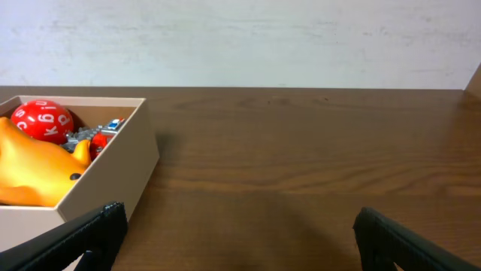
- forward fingertip travel left to the toy seen at column 40, row 169: 13.5 centimeters
- the red ball forward separation from fingertips along the gripper's axis: 21.0 centimeters
- the red ball L/R of the jaws: left
- lateral move to align with the toy seen at column 40, row 169: left: 20.1 centimeters
